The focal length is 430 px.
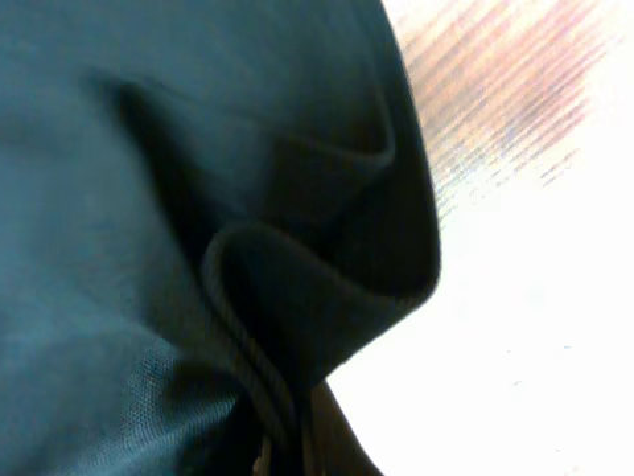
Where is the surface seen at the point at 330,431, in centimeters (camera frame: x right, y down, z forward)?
(0.2, 2.9, 6.5)

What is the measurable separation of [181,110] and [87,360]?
94 millimetres

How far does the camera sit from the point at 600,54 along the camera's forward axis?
0.110 metres

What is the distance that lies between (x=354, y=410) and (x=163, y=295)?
0.078 metres

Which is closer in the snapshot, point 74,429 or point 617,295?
point 617,295

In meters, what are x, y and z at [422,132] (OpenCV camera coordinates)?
(0.028, -0.029, 0.119)

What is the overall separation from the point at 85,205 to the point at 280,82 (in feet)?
0.230

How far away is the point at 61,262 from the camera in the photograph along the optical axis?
13.2 cm

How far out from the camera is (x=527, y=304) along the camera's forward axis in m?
0.135

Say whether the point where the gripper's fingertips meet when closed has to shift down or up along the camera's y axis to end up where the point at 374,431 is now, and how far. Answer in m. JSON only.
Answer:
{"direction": "down", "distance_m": 0.035}

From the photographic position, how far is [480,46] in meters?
0.110

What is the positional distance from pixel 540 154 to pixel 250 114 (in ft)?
0.259

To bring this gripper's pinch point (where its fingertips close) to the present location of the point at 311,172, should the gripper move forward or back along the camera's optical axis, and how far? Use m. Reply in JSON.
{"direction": "forward", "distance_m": 0.026}

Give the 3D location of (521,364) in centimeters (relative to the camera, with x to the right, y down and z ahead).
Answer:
(6.6, 4.1, 14.3)

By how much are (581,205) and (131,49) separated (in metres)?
0.130

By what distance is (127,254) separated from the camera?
0.425 feet

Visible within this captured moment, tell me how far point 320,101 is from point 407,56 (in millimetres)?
25

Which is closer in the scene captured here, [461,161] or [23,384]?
[461,161]

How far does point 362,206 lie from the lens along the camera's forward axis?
124 millimetres

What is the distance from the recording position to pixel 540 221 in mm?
126

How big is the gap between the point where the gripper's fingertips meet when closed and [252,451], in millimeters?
36

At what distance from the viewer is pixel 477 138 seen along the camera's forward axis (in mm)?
118

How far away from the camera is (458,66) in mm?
112

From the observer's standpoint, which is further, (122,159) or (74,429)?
(74,429)

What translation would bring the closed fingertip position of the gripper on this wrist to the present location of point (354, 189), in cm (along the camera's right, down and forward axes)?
(1.8, -4.8, 2.8)
